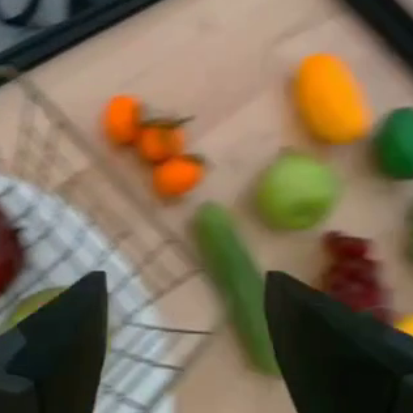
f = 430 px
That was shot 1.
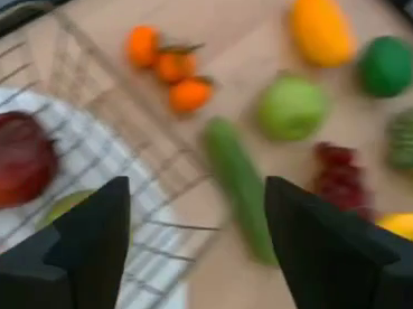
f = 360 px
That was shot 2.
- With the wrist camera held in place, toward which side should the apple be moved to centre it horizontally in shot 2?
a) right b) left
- b)
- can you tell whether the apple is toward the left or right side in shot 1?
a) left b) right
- b)
